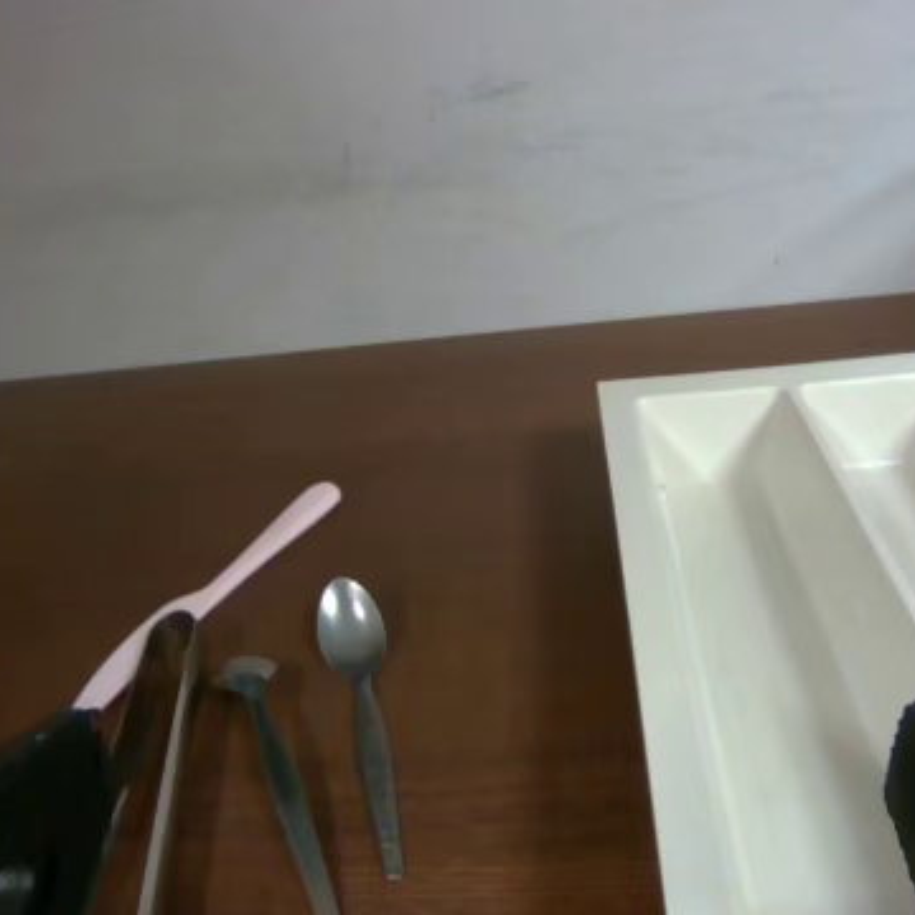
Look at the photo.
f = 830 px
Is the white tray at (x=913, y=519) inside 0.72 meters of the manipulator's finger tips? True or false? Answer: true
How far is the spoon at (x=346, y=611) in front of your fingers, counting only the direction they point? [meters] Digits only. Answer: 0.200
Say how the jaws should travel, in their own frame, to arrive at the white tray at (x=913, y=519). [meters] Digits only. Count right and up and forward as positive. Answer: [0.188, -0.120, 0.259]
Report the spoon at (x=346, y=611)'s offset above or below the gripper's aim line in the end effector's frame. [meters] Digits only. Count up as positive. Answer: -0.128
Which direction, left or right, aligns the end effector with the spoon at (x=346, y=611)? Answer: left
